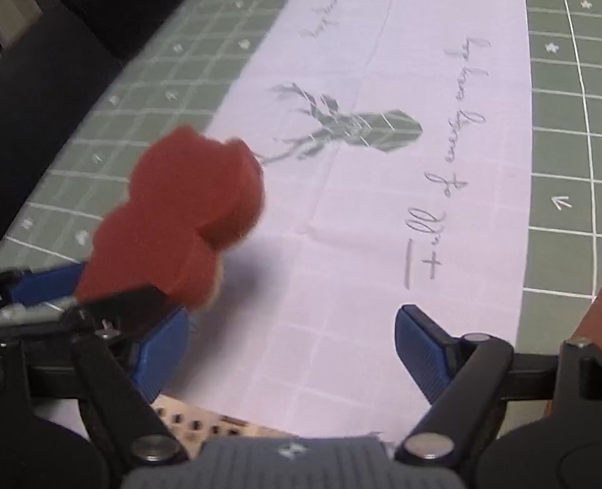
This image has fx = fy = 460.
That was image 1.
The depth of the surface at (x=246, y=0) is 57.1 cm.
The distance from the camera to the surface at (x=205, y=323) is 32.1 cm.
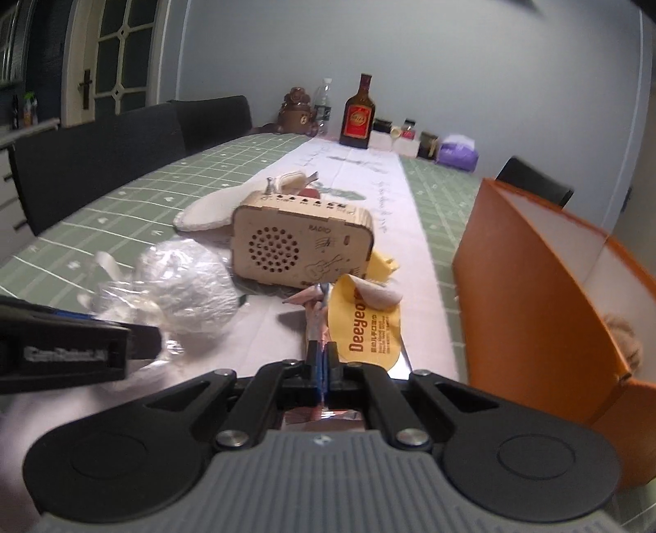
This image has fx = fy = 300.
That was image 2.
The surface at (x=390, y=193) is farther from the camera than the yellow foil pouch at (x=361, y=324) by 40.0 cm.
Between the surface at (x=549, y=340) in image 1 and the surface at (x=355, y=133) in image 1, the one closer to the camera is the surface at (x=549, y=340) in image 1.
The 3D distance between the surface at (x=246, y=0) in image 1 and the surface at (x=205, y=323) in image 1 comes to 45.9 cm.
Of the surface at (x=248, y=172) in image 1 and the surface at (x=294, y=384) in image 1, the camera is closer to the surface at (x=248, y=172) in image 1.
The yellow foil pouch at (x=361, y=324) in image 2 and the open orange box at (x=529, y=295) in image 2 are 10.7 cm apart.
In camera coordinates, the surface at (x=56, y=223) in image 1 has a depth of 42.8 cm.
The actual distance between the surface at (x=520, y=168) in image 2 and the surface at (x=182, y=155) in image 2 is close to 95.7 cm.
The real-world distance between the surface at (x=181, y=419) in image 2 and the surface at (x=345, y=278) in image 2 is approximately 12.1 cm.
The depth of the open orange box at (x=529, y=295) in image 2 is 15.7 cm.
